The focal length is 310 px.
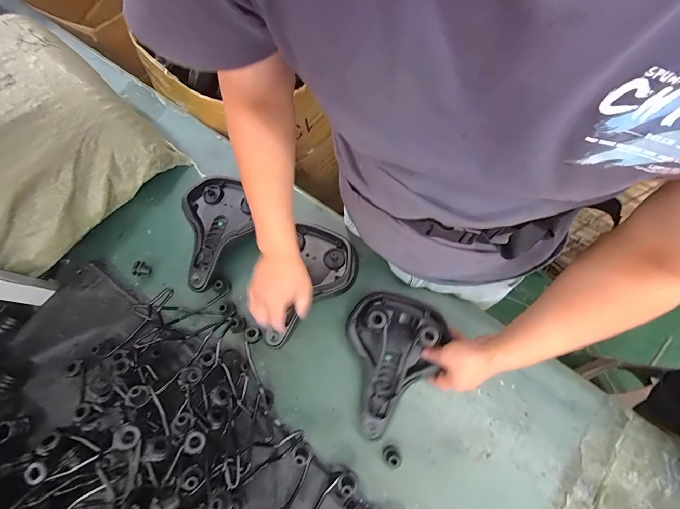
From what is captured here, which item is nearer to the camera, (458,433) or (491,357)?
(491,357)

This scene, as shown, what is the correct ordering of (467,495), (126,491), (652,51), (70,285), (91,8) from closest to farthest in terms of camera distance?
(652,51) < (126,491) < (467,495) < (70,285) < (91,8)

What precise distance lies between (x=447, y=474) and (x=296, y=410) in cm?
29.1

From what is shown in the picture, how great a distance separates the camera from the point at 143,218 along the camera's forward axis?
0.742m

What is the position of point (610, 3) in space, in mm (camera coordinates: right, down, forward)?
(110, -102, 127)

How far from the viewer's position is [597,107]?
0.167m

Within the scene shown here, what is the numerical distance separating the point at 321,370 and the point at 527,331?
0.381 metres

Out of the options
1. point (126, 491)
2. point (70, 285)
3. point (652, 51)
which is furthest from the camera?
point (70, 285)

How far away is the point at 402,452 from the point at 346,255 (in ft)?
1.229

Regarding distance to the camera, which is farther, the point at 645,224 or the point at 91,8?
the point at 91,8

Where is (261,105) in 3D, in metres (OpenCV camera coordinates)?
(-0.093, -0.177, 0.371)

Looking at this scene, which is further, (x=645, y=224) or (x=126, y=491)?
(x=126, y=491)

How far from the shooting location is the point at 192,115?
0.834 m

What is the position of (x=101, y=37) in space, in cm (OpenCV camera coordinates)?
(-75.5, -68.8, 99.0)

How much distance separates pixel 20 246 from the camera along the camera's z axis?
1.947 ft

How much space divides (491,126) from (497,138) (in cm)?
1.1

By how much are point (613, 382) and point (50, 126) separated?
1.820 meters

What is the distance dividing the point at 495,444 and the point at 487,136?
1.865ft

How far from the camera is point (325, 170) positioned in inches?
41.76

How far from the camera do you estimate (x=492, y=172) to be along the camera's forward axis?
0.793 feet

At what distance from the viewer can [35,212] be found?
0.592 m

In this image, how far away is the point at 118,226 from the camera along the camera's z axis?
0.719 metres

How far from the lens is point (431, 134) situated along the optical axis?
238 mm
